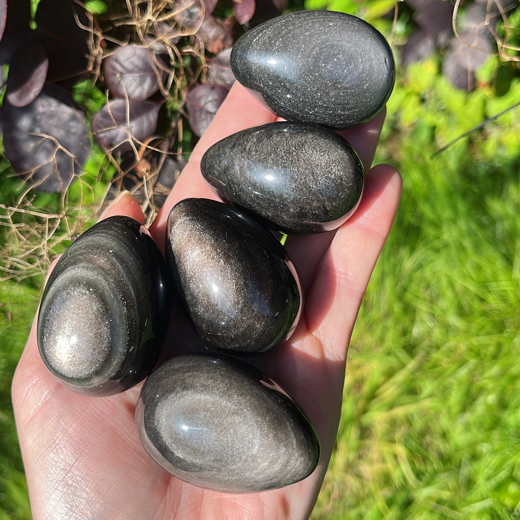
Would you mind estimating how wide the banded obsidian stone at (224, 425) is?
around 37 mm

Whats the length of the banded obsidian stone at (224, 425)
around 54 mm

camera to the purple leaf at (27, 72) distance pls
around 270 mm

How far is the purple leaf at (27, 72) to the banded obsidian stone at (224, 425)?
around 137 mm

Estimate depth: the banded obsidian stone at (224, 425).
around 225 mm

